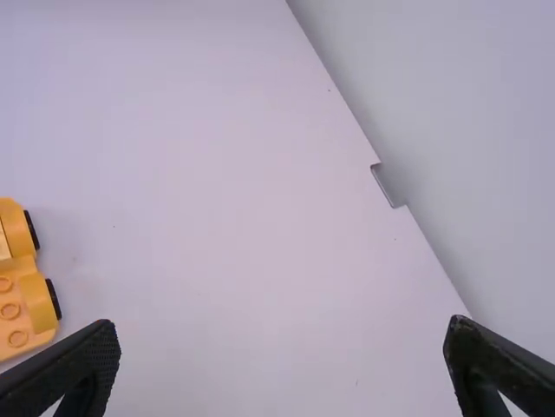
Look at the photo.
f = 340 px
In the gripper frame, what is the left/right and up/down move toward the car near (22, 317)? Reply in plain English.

The in-plane displacement from the gripper axis to the car near (22, 317) amounts to 14.6 centimeters to the left and 6.4 centimeters down.

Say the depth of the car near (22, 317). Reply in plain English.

The camera is separated from the car near (22, 317) by 19.1 centimeters.

